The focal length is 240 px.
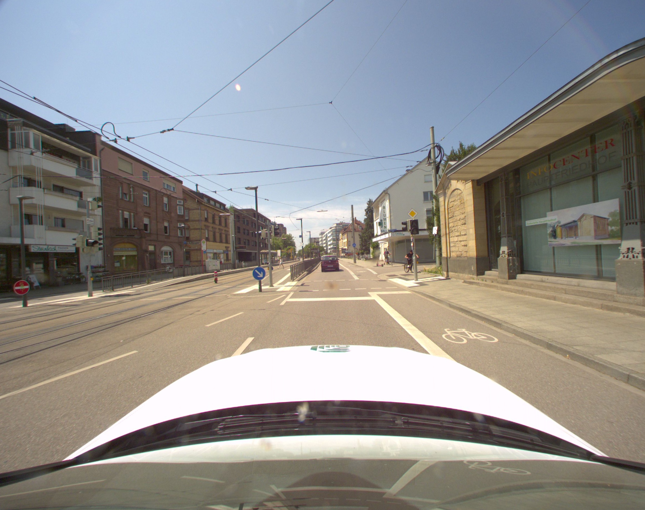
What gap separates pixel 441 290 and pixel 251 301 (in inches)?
268

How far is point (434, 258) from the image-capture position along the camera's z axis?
15.1 metres

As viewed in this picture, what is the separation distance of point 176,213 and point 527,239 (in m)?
42.1

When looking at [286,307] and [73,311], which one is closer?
[286,307]

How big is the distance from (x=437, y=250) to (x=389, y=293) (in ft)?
24.4

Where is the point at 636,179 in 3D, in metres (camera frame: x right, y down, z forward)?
(6.68, -1.57, 5.21)

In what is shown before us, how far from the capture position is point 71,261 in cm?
2407

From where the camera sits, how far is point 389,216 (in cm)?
3376

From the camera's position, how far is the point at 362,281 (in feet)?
43.9

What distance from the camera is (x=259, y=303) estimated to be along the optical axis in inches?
318

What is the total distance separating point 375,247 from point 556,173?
3544 centimetres

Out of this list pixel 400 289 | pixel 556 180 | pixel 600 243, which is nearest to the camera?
pixel 600 243

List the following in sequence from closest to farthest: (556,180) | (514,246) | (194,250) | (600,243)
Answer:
1. (600,243)
2. (556,180)
3. (514,246)
4. (194,250)

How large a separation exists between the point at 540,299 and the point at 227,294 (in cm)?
1113

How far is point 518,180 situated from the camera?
814 centimetres

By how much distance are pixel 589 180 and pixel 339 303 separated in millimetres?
7310

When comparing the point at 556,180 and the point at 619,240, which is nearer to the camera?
the point at 619,240

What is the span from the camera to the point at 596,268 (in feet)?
20.5

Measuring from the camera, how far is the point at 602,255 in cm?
593

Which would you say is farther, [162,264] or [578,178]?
[162,264]

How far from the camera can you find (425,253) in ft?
90.1

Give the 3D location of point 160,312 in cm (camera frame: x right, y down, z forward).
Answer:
(-520, 183, 755)

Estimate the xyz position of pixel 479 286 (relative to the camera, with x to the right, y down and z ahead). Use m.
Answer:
(5.68, 1.21, 9.02)
